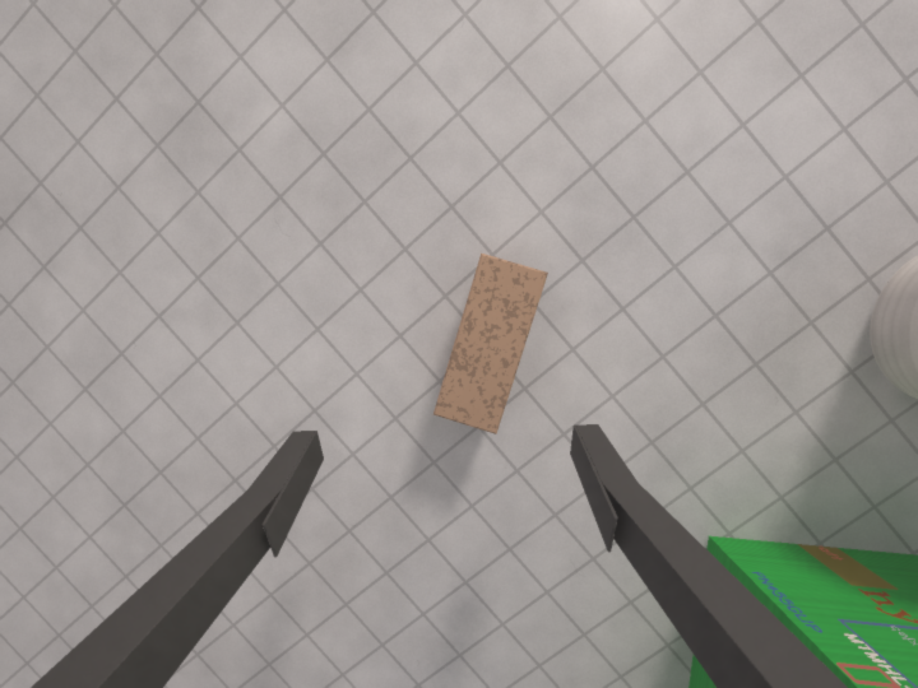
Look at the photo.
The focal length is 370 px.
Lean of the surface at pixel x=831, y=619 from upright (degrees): 0
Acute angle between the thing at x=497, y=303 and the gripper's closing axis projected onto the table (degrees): 72
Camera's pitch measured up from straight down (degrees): 7
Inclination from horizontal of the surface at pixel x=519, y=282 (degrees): 0
